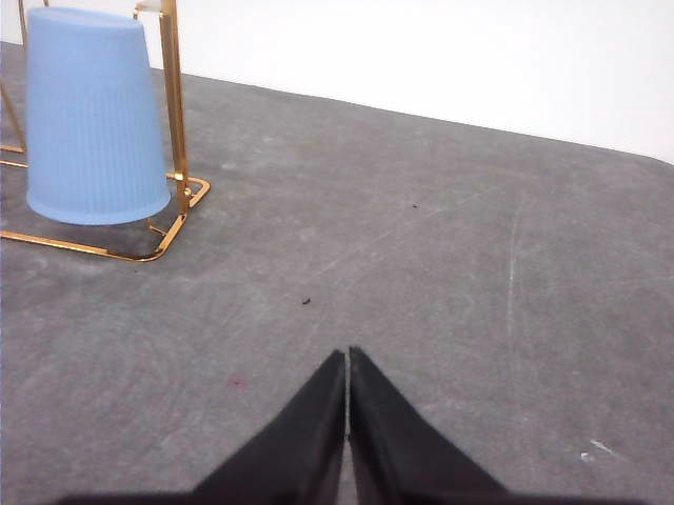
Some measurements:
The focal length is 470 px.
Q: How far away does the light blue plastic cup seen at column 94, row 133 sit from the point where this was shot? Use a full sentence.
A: The light blue plastic cup seen at column 94, row 133 appears at a camera distance of 0.260 metres.
